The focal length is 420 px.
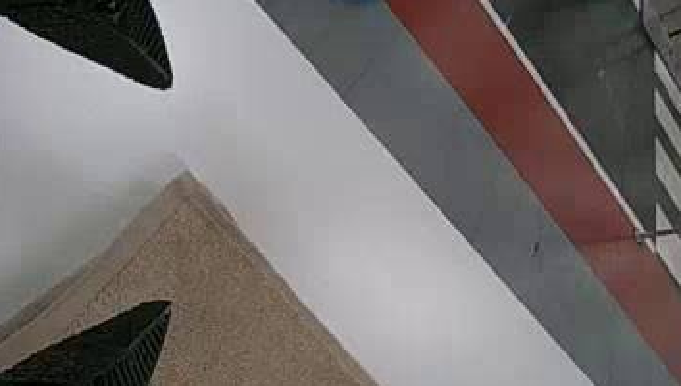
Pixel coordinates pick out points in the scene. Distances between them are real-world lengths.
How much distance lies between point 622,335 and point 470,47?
74.53 inches

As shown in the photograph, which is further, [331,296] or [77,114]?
[331,296]

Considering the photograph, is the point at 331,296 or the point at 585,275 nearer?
the point at 331,296

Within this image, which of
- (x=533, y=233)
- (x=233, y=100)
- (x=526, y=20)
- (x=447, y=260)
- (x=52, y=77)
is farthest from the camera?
(x=526, y=20)

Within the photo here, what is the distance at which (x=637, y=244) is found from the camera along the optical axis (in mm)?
3013

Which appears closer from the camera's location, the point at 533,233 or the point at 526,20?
the point at 533,233

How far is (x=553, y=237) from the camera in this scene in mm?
2245

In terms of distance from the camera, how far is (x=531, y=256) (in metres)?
2.05

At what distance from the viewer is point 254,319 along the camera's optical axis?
0.950 feet

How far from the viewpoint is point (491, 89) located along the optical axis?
2276mm

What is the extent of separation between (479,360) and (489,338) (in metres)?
0.03

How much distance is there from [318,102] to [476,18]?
239.0 cm

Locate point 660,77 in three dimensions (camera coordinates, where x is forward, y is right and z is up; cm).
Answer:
(503.9, 388.4, 140.1)

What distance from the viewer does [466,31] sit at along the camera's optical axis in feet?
7.51

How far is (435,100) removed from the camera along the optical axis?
191.0cm

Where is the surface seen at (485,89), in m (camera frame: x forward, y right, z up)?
(2.235, 0.778, 0.557)

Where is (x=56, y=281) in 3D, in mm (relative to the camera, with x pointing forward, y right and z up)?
(234, -162, -51)

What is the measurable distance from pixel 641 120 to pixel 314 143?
4705 millimetres

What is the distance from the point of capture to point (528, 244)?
6.746 ft

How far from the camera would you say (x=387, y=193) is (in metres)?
0.39

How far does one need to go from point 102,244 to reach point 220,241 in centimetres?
7.2

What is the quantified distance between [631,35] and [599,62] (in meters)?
1.62

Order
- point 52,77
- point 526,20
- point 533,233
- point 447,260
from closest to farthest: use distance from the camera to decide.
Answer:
point 52,77
point 447,260
point 533,233
point 526,20
